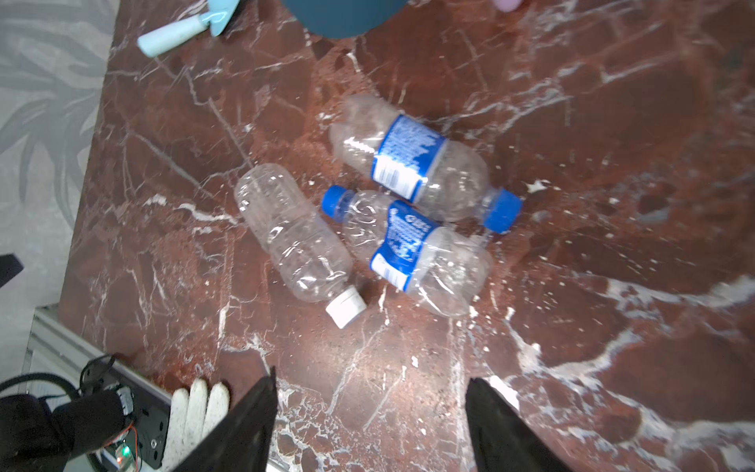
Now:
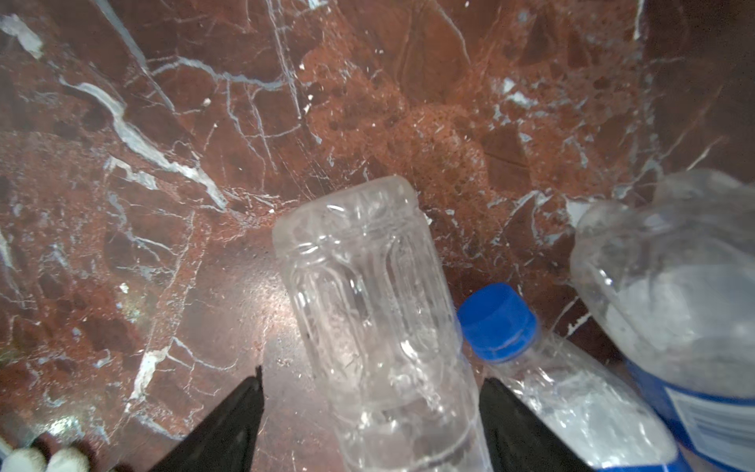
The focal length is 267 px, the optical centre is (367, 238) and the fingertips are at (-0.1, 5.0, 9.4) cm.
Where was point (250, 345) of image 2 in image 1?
[261, 281]
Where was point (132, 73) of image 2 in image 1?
[195, 191]
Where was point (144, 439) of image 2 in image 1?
[227, 358]
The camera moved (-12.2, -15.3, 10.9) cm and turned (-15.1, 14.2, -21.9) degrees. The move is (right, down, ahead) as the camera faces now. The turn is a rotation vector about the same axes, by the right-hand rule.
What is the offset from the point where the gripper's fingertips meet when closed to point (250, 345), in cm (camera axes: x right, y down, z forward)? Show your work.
In image 1: (261, 281)
Lens distortion: small
Corrected for the turn = (261, 281) rotated by (15.1, -14.2, 21.9) degrees = (177, 149)
Disparity in y = 149 - 345 = -196 px
Pixels from centre = 149 - 238 = -89 px
Depth = (focal length · move down - pixels from centre · move ahead) / disparity = (267 · (-15.3) - (-89) · 10.9) / (-196) = (-4085.1 - (-970.1)) / (-196) = -3115 / (-196) = 15.9 cm
Right of the camera ≈ -7.0 cm
Down from the camera ≈ 6.0 cm
From the fingertips = (right, down, depth) - fingertips = (-7.0, 6.0, 15.9) - (-0.1, 5.0, 9.4) = (-6.9, 1.0, 6.5) cm
Between the fingers? no
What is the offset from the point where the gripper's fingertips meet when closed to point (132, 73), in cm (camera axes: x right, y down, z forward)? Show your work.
In image 1: (195, 191)
Lens distortion: small
Corrected for the turn = (195, 191) rotated by (15.1, -14.2, 21.9) degrees = (107, -12)
Disparity in y = -12 - 73 = -85 px
Pixels from centre = -12 - 238 = -250 px
Depth = (focal length · move down - pixels from centre · move ahead) / disparity = (267 · (-15.3) - (-250) · 10.9) / (-85) = (-4085.1 - (-2725)) / (-85) = -1360.1 / (-85) = 16.0 cm
Right of the camera ≈ -14.1 cm
Down from the camera ≈ -9.3 cm
From the fingertips = (right, down, depth) - fingertips = (-14.1, -9.3, 16.0) - (-0.1, 5.0, 9.4) = (-14.0, -14.3, 6.6) cm
Between the fingers? no
